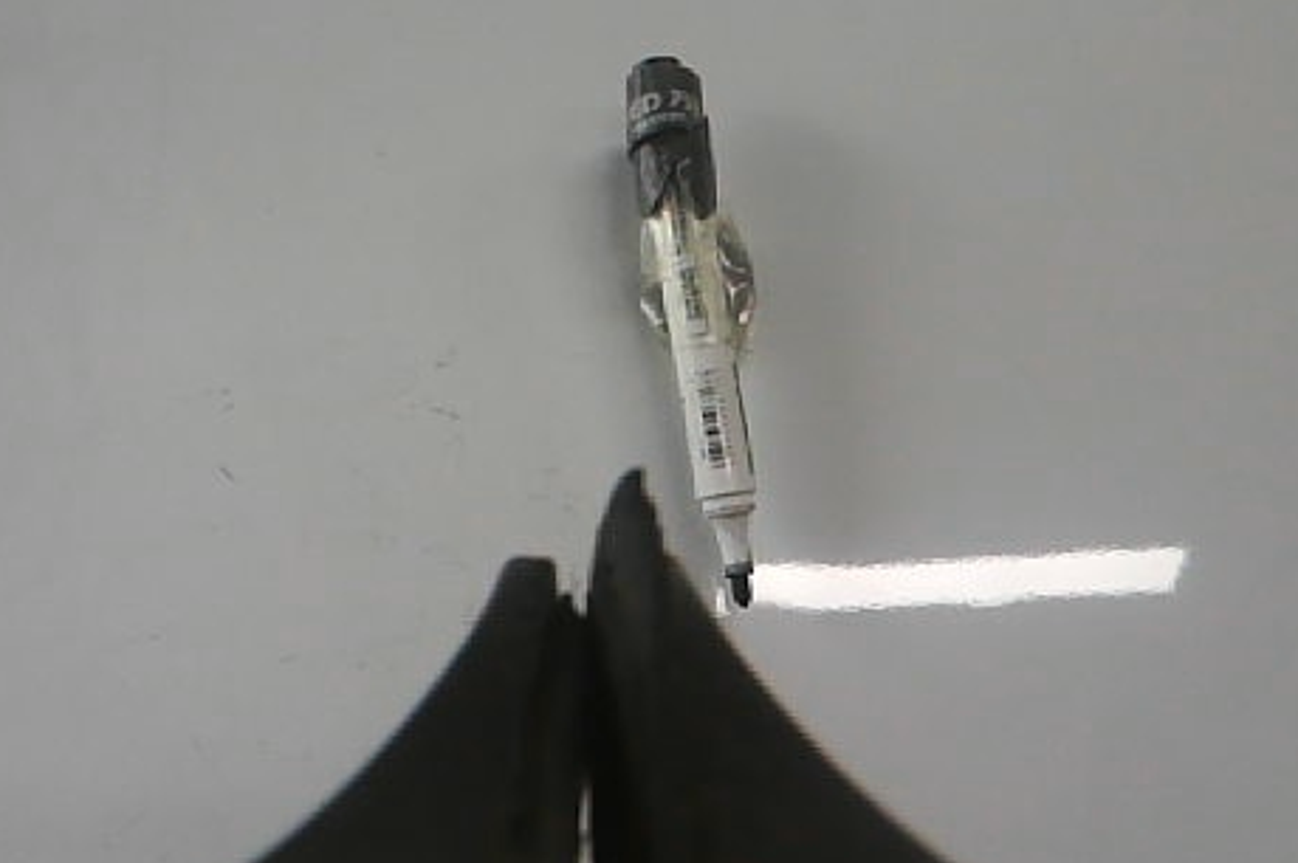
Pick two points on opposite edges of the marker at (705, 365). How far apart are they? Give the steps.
Physical span ≈ 13.5 cm
Edges: (673, 58), (730, 602)
Apparent span = √((730 − 673)² + (602 − 58)²) = 547 px
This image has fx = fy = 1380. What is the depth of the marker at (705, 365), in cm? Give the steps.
Distance = focal length × physical span / apparent span = 1380 × 13.5 / 547 = 34.1 cm
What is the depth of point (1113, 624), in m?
0.335
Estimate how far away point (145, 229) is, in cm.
36.7
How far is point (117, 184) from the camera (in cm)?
37.1
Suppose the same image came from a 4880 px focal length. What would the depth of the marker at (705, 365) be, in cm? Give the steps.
Distance = focal length × physical span / apparent span = 4880 × 13.5 / 547 = 120.4 cm
